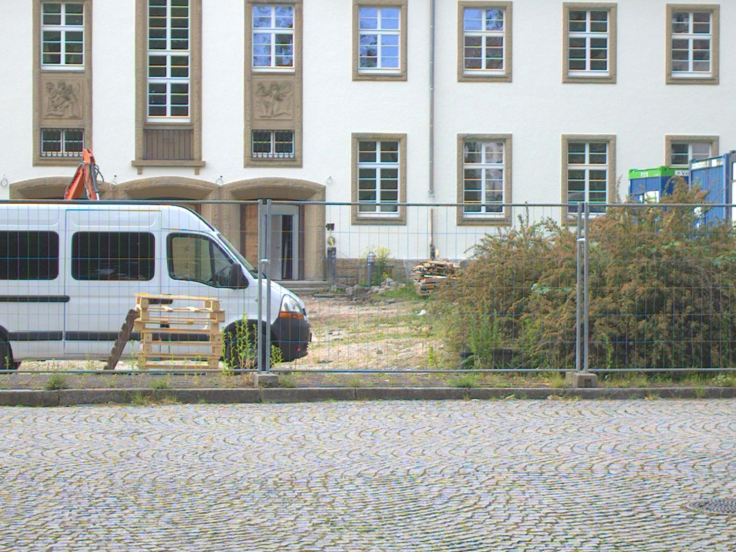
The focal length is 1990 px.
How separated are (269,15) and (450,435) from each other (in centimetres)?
4083

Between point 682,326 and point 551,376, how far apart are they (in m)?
1.62

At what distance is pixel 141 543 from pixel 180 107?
46109 millimetres

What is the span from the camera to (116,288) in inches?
1057

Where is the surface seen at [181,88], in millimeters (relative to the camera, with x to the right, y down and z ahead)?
(-5204, -5191, 55526)

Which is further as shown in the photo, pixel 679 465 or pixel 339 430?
pixel 339 430

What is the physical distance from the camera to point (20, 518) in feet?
35.8

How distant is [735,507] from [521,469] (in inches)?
85.6

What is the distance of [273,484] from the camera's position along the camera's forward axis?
41.6 feet

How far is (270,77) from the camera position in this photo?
5540cm

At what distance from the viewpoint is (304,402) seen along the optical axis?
19875 mm

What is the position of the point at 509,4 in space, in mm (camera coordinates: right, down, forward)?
(3982, -7573, 56056)

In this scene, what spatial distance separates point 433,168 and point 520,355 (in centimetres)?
3289

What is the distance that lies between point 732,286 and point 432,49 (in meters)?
33.5

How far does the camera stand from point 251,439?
15585 mm

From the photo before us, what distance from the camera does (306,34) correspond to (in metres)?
55.8

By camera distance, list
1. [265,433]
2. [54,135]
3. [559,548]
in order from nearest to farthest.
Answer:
[559,548]
[265,433]
[54,135]

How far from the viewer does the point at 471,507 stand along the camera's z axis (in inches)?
455

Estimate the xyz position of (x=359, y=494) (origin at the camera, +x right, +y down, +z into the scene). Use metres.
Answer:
(-0.05, 1.32, 12.12)

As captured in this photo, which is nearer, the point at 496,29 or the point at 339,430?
the point at 339,430

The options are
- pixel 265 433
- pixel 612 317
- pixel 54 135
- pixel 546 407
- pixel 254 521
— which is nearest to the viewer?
pixel 254 521

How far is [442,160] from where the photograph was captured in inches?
2198

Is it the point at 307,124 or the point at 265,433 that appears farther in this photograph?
the point at 307,124
